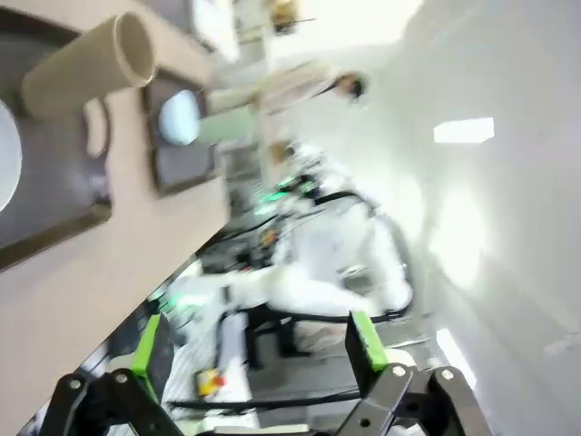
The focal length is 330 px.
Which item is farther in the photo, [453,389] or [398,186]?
[398,186]

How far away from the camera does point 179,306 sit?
94.9 centimetres

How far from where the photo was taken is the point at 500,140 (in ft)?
6.661

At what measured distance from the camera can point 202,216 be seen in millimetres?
902

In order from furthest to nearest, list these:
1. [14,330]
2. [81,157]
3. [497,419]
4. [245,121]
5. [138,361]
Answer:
[497,419], [245,121], [81,157], [14,330], [138,361]

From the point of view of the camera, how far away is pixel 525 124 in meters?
1.690

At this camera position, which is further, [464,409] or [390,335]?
[390,335]

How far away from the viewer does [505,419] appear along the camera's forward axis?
190.8 cm

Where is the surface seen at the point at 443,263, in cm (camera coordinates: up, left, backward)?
(-43.3, -178.2, -336.5)

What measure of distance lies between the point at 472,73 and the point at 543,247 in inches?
60.35

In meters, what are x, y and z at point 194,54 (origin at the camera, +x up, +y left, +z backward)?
(0.537, 0.279, -0.917)

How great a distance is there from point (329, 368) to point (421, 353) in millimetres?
1164

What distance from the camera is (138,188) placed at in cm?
57.7

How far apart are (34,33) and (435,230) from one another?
388.9cm

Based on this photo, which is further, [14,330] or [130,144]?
[130,144]

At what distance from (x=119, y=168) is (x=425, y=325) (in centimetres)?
423.8

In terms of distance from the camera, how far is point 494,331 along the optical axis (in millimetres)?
2267

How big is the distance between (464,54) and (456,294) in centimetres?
234.5

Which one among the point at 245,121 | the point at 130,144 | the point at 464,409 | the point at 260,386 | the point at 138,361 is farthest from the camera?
the point at 260,386

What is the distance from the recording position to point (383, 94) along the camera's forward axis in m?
4.537

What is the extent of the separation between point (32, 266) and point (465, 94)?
10.168 feet

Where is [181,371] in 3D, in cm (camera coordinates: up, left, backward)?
(-44.8, 31.4, -91.2)

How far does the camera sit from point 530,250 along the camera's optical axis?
5.876ft
